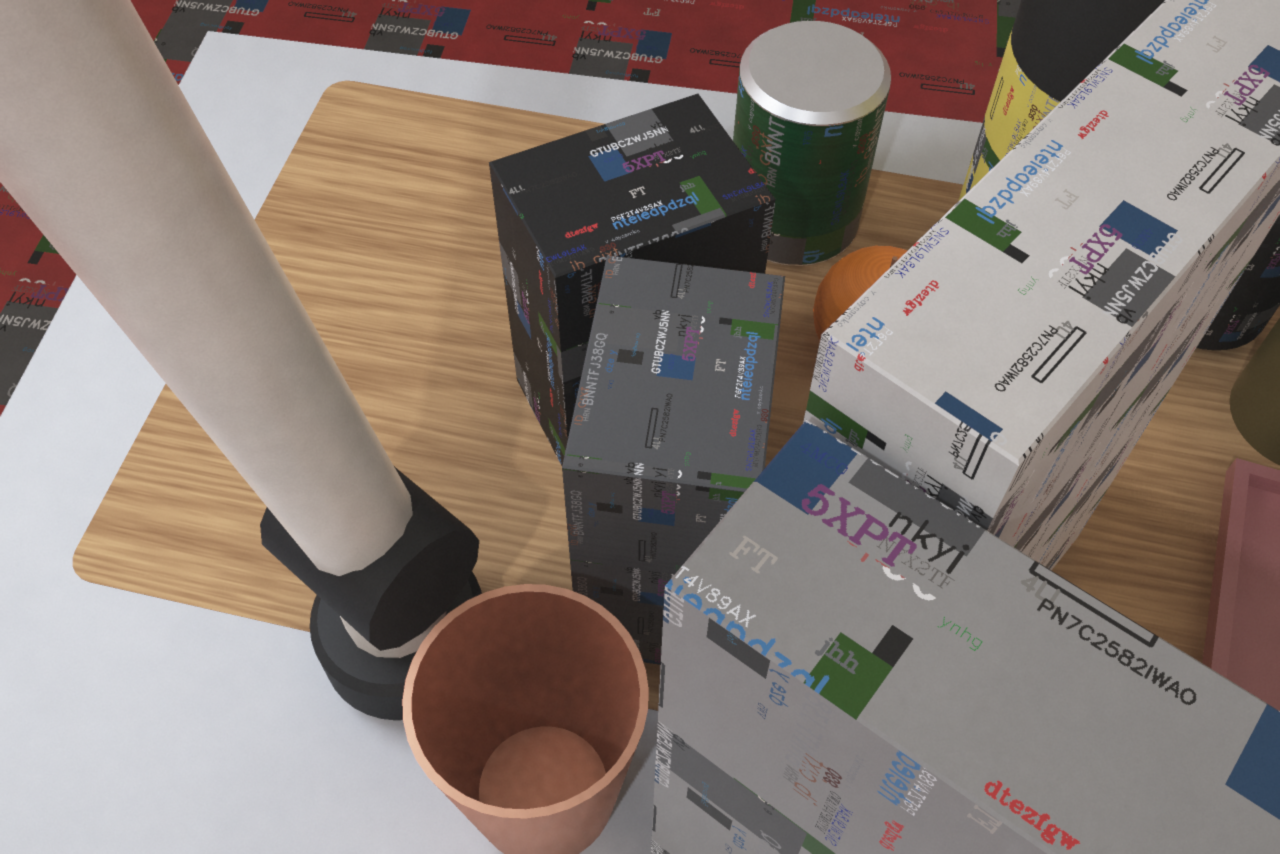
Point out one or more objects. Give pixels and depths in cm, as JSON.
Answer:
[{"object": "box", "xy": [1069, 282], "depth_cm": 29.0}, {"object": "can", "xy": [811, 132], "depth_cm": 59.9}]

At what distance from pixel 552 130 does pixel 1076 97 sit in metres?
0.458

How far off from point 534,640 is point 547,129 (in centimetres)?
36.6

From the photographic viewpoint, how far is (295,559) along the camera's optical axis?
0.466m

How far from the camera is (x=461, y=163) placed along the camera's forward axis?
72.6cm

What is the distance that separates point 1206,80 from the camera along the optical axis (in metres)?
0.328

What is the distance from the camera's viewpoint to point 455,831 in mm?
517

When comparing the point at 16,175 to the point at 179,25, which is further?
the point at 179,25

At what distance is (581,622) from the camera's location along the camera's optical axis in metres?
0.465

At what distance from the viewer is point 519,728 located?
0.534 meters

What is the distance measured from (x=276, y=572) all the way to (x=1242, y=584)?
446 mm

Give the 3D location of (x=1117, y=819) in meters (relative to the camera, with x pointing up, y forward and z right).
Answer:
(-0.077, 0.246, 0.093)

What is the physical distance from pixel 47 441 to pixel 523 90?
0.337 metres

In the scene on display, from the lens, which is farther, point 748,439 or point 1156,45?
point 748,439

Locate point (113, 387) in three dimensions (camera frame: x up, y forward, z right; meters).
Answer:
(0.020, 0.638, -0.268)

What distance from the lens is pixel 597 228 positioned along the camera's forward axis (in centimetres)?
49.2

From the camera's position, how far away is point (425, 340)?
2.151 ft
